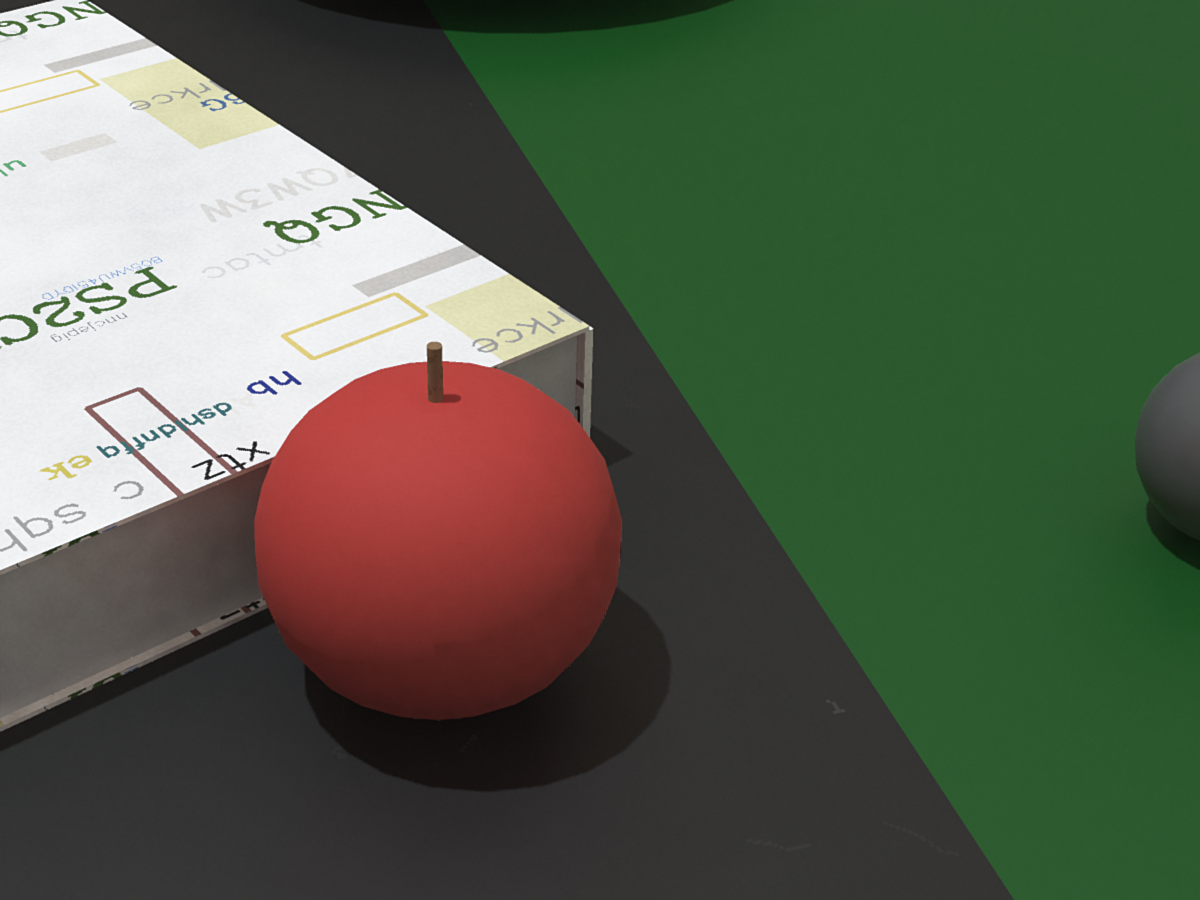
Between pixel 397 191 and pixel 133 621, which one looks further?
pixel 397 191

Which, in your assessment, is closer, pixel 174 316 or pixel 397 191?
pixel 174 316

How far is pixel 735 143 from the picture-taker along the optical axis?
20.25 inches

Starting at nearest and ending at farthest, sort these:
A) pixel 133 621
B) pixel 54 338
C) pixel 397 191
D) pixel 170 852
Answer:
pixel 170 852
pixel 133 621
pixel 54 338
pixel 397 191

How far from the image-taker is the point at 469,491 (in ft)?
0.959

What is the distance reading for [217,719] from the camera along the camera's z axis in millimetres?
324

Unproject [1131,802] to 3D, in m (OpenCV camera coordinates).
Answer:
(0.089, 0.059, 0.314)

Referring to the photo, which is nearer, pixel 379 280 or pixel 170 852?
pixel 170 852

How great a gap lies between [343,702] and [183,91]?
0.190 m

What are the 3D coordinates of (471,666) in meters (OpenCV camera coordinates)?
(-0.020, 0.034, 0.297)

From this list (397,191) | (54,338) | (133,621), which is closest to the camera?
(133,621)

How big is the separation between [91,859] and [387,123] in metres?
0.270

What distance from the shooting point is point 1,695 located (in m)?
0.319

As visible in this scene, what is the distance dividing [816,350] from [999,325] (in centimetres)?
4.6

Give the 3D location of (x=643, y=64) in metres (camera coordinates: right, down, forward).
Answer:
(0.013, -0.114, 0.556)

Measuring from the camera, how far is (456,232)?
46.8 cm

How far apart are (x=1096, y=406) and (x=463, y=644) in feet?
0.592

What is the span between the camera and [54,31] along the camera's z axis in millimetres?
482

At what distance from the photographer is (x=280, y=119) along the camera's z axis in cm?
51.8

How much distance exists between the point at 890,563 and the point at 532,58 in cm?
24.8

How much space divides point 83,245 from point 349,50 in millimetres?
185

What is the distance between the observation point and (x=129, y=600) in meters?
0.328

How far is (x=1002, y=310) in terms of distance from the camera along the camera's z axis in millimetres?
445
